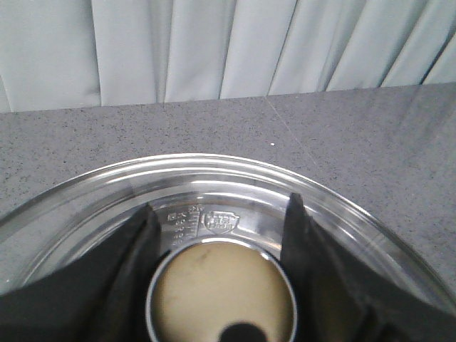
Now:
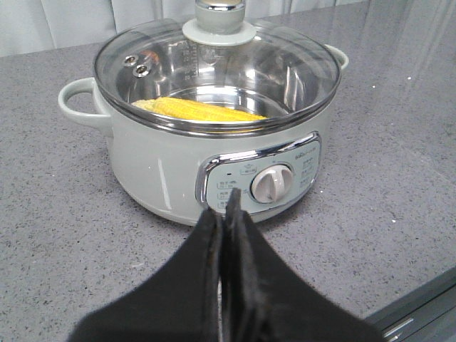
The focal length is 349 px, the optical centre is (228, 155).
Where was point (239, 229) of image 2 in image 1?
on the gripper
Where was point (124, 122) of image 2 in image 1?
out of view
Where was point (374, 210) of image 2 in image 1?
out of view
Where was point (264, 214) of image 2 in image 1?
out of view
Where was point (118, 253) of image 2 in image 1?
out of view
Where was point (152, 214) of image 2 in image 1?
out of view
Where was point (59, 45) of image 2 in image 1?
[17, 108]
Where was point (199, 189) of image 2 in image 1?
out of view
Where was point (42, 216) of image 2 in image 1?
out of view
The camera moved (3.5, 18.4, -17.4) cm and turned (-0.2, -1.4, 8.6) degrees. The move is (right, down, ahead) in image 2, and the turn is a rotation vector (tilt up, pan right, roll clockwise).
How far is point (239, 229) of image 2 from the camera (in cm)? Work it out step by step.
Match in image 1: it moves with the camera, so can't triangulate
Depth ≈ 9.9 cm
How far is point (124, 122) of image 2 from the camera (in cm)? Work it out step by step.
Match in image 1: out of view, so can't triangulate
Depth ≈ 28.9 cm
